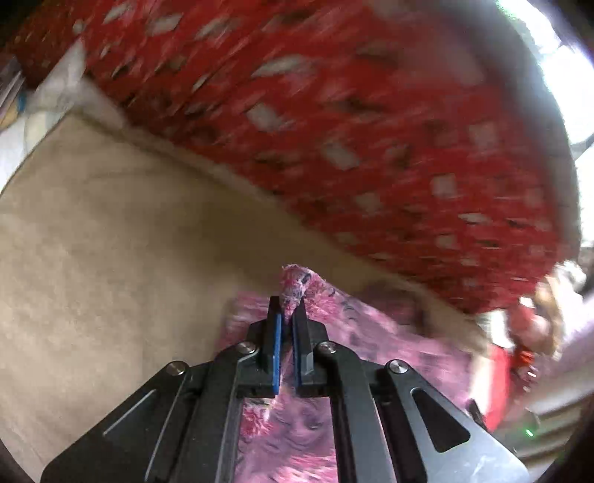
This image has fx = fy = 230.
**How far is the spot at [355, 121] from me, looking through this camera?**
approximately 16.1 centimetres

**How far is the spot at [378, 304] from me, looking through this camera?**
approximately 21.0 centimetres

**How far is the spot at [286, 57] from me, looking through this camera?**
approximately 12.5 centimetres

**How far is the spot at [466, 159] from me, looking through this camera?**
approximately 15.6 centimetres

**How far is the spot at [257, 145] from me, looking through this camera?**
approximately 19.8 centimetres

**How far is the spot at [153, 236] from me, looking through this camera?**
approximately 14.7 centimetres

